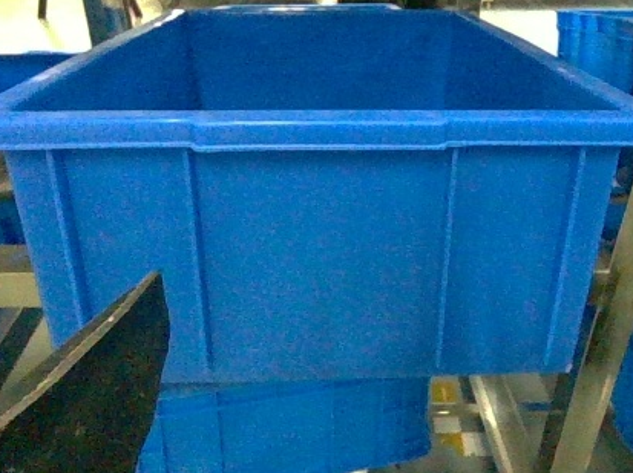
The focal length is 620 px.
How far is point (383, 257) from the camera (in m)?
0.334
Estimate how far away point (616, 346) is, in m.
0.555
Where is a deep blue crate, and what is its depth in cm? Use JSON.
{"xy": [221, 443], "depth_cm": 73.0}
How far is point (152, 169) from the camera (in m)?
0.301
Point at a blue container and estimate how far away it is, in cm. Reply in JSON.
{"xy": [327, 172], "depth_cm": 30.8}
